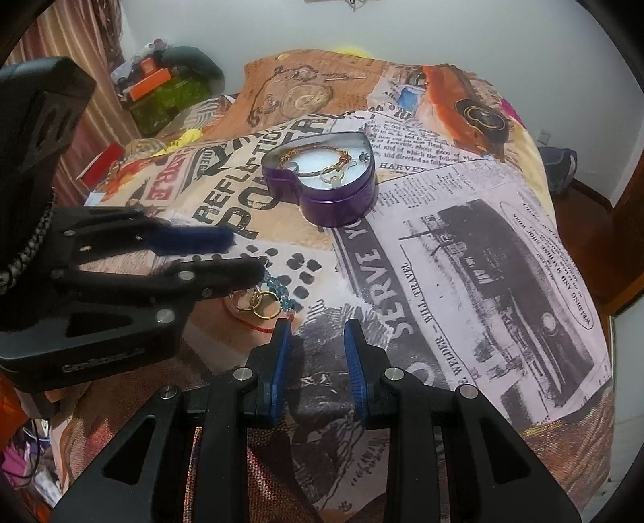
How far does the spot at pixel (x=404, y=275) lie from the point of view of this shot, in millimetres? ~145 millimetres
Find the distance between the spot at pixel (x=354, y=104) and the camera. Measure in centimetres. ~40.2 centimetres
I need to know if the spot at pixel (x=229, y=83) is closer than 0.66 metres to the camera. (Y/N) N
